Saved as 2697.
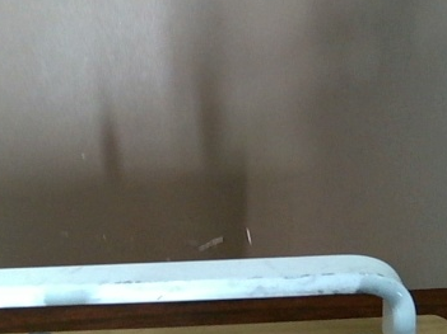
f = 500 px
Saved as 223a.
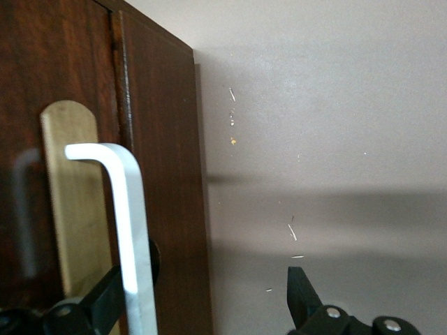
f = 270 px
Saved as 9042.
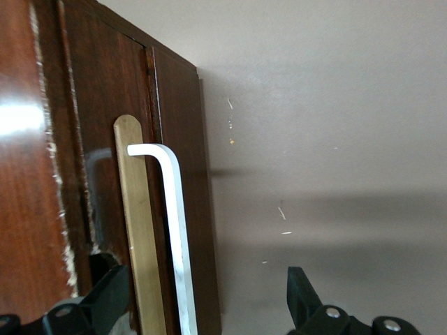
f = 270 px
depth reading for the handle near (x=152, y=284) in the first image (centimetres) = 15.8
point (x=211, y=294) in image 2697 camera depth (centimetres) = 15.9
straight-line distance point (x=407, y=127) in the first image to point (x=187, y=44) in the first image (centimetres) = 13.5
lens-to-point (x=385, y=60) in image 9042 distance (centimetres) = 27.2
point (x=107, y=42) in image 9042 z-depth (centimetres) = 16.9
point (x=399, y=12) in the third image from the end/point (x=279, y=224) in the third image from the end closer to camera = point (x=399, y=12) in the third image from the end
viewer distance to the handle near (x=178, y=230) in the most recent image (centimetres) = 17.9
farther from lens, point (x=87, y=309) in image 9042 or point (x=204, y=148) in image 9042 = point (x=204, y=148) in image 9042
